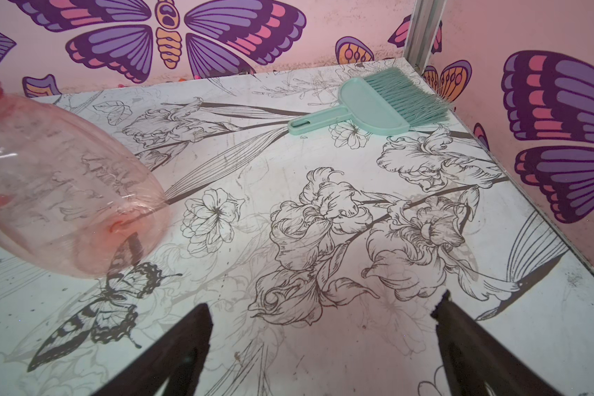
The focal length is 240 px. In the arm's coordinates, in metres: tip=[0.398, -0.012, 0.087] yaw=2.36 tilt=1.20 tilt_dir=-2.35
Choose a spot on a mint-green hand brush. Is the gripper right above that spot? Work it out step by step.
Mint-green hand brush: pixel (376, 105)
Spot straight below the gripper: (324, 352)
Offset right in the picture ~ 0.063 m
Offset up in the picture ~ 0.246 m
Picture right, in the arm's axes = (cos(yaw), sin(yaw)) = (cos(2.36), sin(2.36)) = (-0.710, 0.704)
Picture up, in the arm's axes = (-sin(yaw), cos(yaw)) = (-0.704, -0.710)
Move = offset right * picture right + offset up * picture up = 0.063 * (-0.710, 0.704) + 0.246 * (-0.704, -0.710) = (-0.218, -0.130) m
Goal = tip + move = (0.398, -0.012) + (-0.218, -0.130) = (0.180, -0.142) m
Length of the move = sqrt((-0.218)**2 + (-0.130)**2) = 0.254 m
Lined up (within 0.02 m)? 0.254 >= 0.02, so no
